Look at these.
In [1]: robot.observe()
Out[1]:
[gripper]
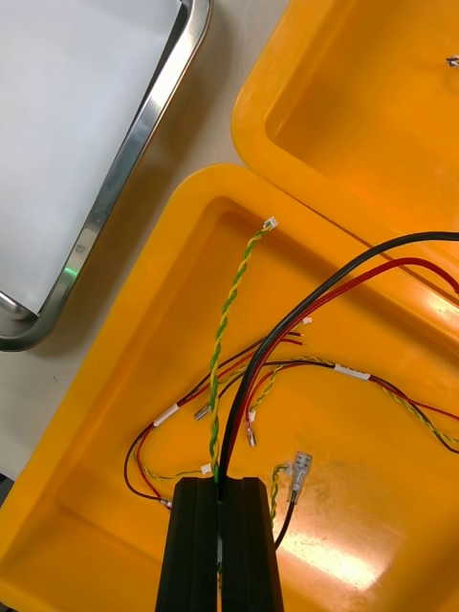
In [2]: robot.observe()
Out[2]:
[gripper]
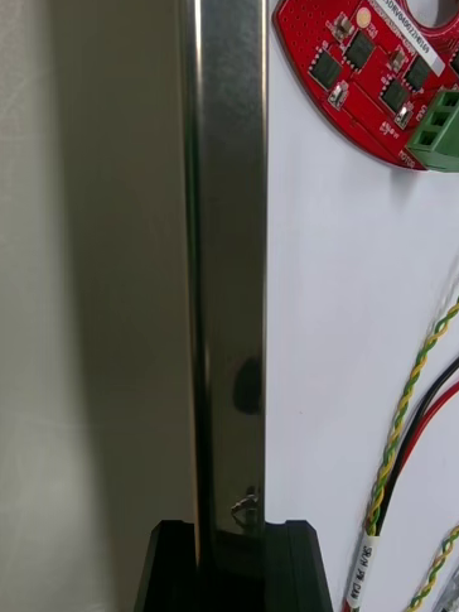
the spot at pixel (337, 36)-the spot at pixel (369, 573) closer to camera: The spot at pixel (337, 36).
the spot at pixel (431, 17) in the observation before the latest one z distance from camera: 207 mm.
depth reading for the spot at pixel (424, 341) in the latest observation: 160 mm.
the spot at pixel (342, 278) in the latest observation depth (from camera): 137 mm.
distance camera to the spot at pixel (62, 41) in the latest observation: 92 mm.
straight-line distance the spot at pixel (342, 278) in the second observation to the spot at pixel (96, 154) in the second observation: 73 mm.
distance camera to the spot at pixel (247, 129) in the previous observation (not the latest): 168 mm.
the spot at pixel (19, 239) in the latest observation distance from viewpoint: 97 mm.
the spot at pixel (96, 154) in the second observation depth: 100 mm.
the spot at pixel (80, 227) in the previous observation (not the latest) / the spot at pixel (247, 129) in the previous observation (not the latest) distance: 133 mm.
